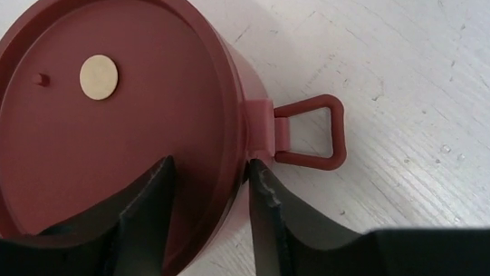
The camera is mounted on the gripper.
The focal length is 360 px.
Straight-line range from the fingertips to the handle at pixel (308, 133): 7.1 cm.
